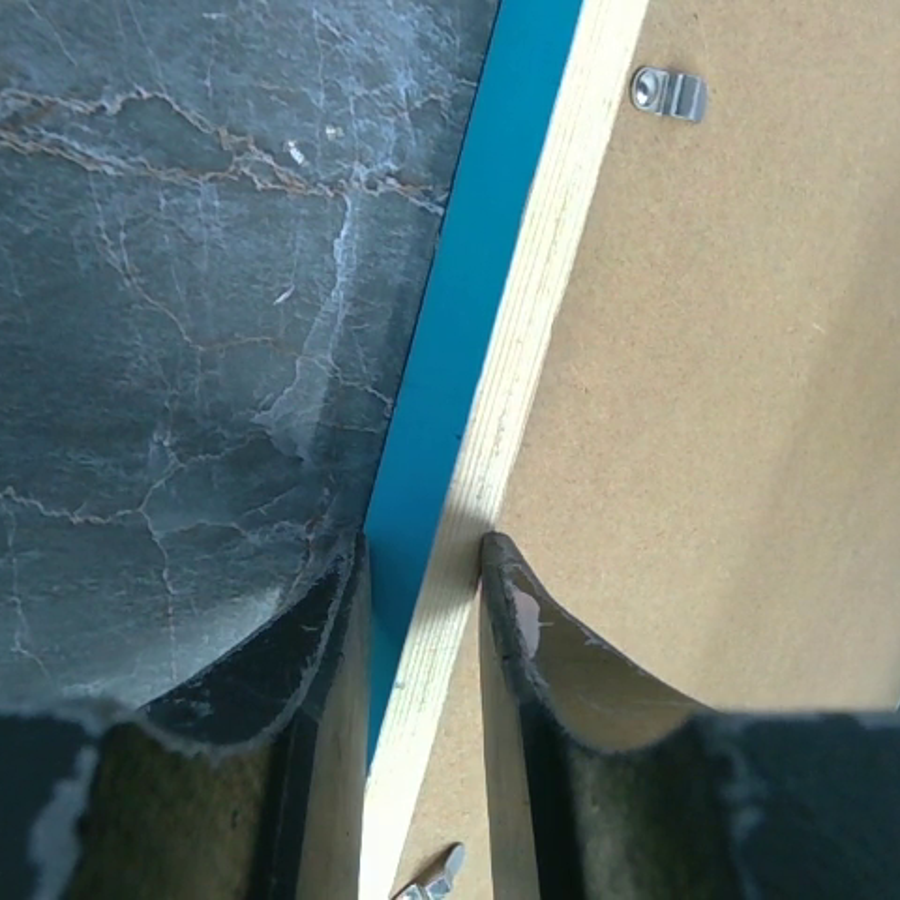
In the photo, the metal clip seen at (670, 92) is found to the right of the gripper.
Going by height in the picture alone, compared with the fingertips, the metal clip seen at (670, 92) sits higher.
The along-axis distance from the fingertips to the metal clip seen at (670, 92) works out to 2.7 inches.
